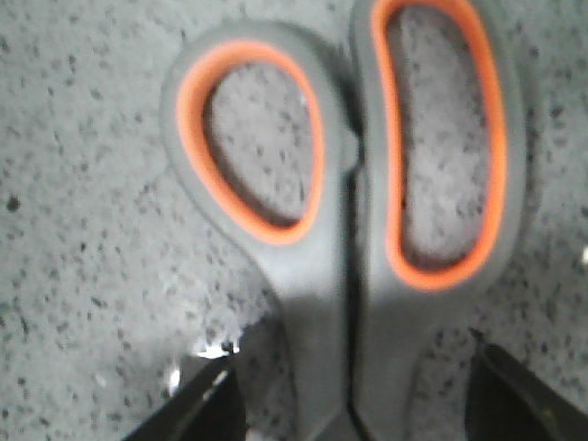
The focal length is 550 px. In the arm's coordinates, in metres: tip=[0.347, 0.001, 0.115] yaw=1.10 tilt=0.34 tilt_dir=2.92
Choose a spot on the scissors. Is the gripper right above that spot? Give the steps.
Scissors: at (346, 323)
Going straight down, the gripper lands at: (366, 393)
Error right in the picture ≈ -0.004 m
Error up in the picture ≈ 0.015 m
Picture right, in the arm's axes = (cos(yaw), sin(yaw)) = (cos(1.10), sin(1.10)) = (0.454, 0.891)
Picture up, in the arm's axes = (-sin(yaw), cos(yaw)) = (-0.891, 0.454)
Move = error right × picture right + error up × picture up = -0.004 × (0.454, 0.891) + 0.015 × (-0.891, 0.454) = (-0.015, 0.003) m
Target = tip + move = (0.347, 0.001) + (-0.015, 0.003) = (0.332, 0.004) m
Length of the move = √((-0.015)² + 0.003²) = 0.015 m
Lined up (within 0.02 m)? 0.015 < 0.02, so yes
